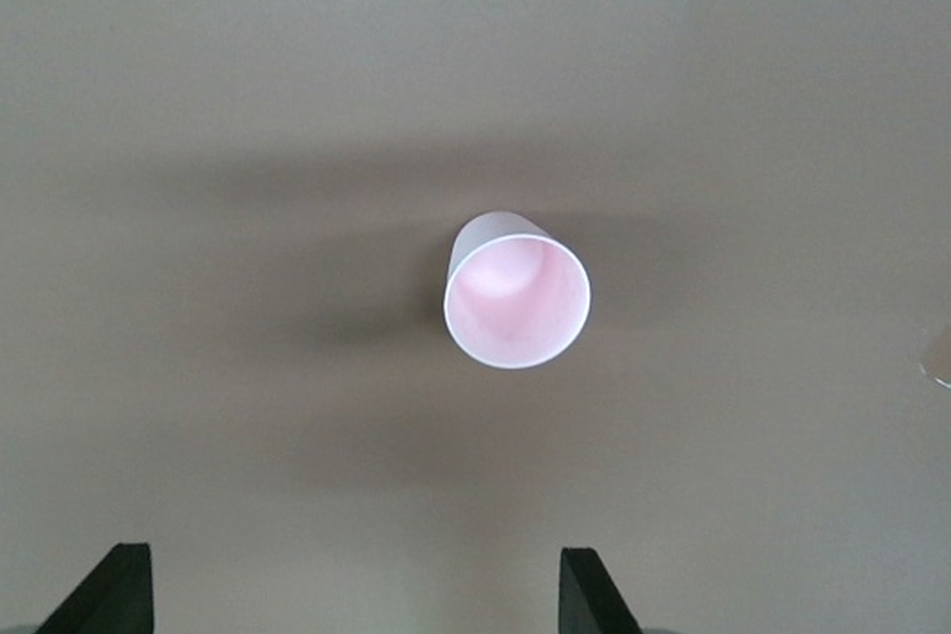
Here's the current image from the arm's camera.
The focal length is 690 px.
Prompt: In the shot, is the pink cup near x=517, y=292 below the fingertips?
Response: No.

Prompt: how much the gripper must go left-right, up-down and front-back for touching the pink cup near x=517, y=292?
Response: Right: 8.3 cm, up: 4.3 cm and forward: 28.2 cm.

